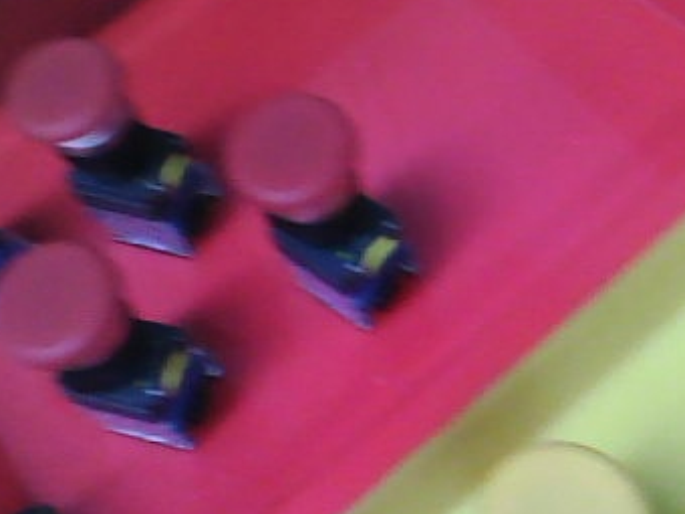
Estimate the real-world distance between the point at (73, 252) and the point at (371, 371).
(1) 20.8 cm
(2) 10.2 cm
2
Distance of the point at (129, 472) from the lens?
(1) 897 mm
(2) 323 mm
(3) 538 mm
2
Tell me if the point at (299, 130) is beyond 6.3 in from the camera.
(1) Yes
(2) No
1
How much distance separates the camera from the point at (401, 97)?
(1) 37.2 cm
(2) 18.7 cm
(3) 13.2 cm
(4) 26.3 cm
1
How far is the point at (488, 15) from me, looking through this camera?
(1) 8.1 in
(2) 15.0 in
2
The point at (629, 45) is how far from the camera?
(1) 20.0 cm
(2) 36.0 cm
2
